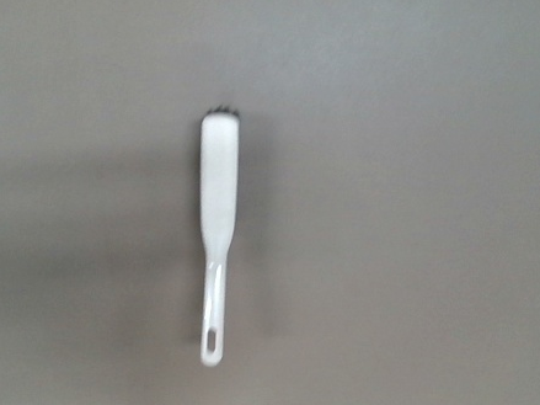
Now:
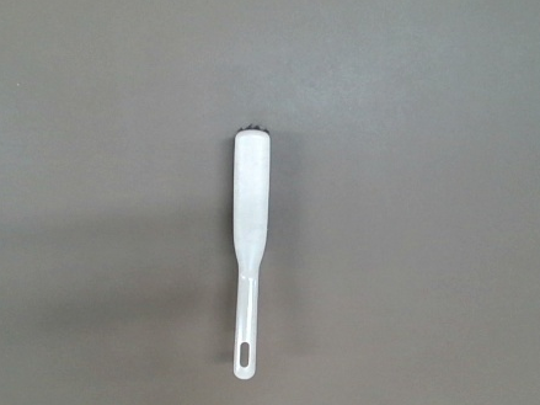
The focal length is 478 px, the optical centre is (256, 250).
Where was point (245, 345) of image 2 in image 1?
[212, 331]
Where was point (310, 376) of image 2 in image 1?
[279, 357]
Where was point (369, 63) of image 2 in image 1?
[344, 43]
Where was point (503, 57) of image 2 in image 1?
[484, 40]
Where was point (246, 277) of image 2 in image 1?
[214, 265]
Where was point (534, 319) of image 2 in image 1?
[500, 305]
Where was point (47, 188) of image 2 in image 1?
[8, 169]
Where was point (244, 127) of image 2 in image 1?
[212, 109]
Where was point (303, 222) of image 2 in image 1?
[273, 207]
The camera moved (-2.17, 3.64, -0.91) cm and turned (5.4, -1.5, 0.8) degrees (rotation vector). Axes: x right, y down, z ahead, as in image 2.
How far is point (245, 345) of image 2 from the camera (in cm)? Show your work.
Same point in image 1: (212, 331)
Lens distortion: small
With the camera's turn undone = (212, 331) rotated by (-5.4, 1.5, -0.8) degrees = (225, 379)
Parallax in y = 379 - 345 = 34 px
Pixels from centre = 379 - 250 = 129 px
Depth = (focal length * move down - pixels from centre * move ahead) / parallax = (478 * 3.64 - 129 * (-0.91)) / 34 = (1739.92 - (-117.39)) / 34 = 1857.31 / 34 = 54.6 cm
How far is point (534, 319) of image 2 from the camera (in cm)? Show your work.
Same point in image 1: (500, 305)
Lens distortion: small
With the camera's turn undone = (500, 305) rotated by (-5.4, 1.5, -0.8) degrees = (521, 349)
Parallax in y = 349 - 319 = 30 px
Pixels from centre = 349 - 250 = 99 px
Depth = (focal length * move down - pixels from centre * move ahead) / parallax = (478 * 3.64 - 99 * (-0.91)) / 30 = (1739.92 - (-90.09)) / 30 = 1830.01 / 30 = 61.0 cm
